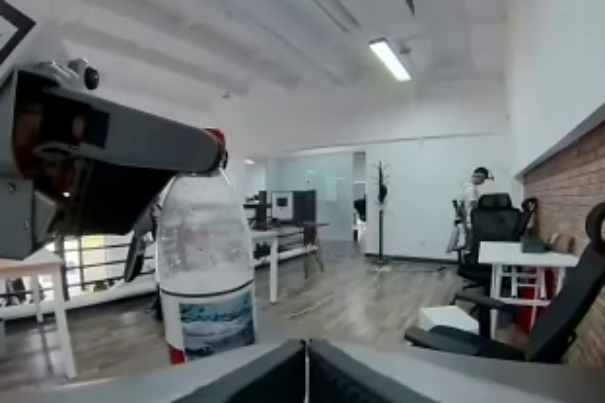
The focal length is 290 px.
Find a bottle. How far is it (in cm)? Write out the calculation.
Pixel: (207, 277)
Edge pixels: (158, 272), (251, 259)
Size in the image = sqrt((251 - 158)^2 + (272 - 259)^2) = 94 px
Physical size: about 5.9 cm
Distance = focal length * physical size / size in the image = 290 * 5.9 / 94 = 18.2 cm
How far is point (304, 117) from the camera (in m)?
5.90
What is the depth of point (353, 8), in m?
2.37
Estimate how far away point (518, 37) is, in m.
2.23
